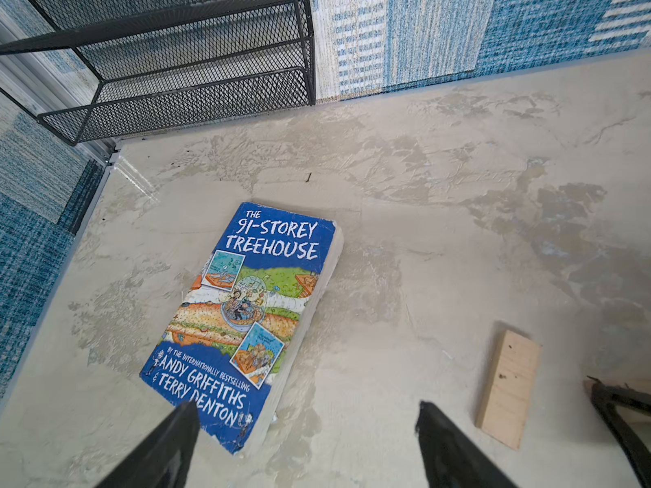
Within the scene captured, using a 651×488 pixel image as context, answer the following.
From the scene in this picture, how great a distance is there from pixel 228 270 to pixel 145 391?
0.451 feet

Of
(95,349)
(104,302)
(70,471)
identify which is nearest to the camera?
(70,471)

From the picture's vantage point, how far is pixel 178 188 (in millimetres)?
383

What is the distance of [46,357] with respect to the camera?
29.5cm

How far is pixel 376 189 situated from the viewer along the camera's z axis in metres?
0.332

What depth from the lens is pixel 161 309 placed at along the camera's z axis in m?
0.301

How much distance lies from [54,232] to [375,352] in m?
0.511

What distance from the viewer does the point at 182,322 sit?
0.263 m

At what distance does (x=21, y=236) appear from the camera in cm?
36.1

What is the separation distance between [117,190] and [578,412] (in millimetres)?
574

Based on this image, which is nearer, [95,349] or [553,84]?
[95,349]

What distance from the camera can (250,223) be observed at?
0.996 feet

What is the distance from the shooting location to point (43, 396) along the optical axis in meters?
0.276

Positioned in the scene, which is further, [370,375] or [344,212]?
[344,212]

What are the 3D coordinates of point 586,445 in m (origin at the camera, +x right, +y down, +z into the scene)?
(0.185, 0.133, 0.212)

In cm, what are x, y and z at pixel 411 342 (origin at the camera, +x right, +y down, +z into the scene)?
(7.6, 8.2, 25.4)

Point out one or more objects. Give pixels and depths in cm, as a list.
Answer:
- blue paperback [245,321]: 25.1 cm

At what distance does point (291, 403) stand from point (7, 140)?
507mm
